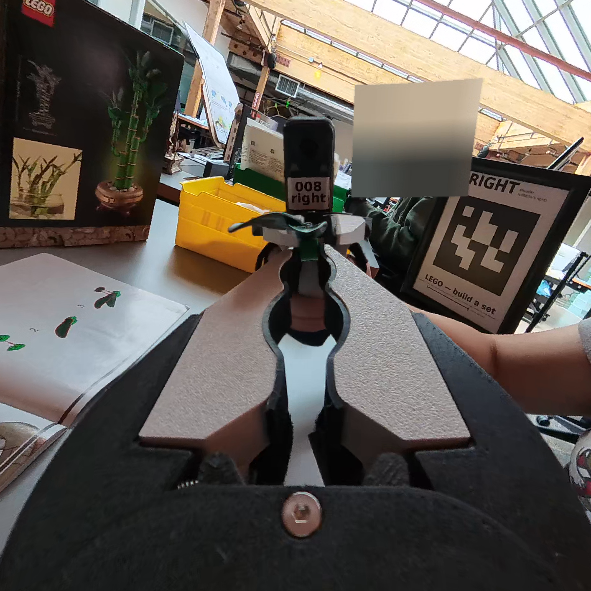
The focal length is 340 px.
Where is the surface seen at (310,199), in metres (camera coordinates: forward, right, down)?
(0.312, 0.016, -0.092)

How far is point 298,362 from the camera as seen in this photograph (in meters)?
0.390

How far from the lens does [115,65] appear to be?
1.235 ft

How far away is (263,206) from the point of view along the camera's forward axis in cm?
71.5

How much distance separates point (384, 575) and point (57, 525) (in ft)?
0.164

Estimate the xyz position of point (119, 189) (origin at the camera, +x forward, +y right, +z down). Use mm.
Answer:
(454, -230, -143)

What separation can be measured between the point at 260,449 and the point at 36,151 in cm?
42.5

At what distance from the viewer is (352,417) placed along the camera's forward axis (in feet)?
0.229

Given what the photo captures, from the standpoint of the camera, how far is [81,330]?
1.021 ft

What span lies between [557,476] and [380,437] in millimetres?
30

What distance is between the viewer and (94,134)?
0.394 m

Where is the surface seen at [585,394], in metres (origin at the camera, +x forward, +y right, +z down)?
(0.353, 0.316, 0.106)

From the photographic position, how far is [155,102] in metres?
0.434

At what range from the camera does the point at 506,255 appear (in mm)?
577

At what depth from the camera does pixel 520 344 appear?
41.1 centimetres

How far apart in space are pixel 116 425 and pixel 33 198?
0.417 m
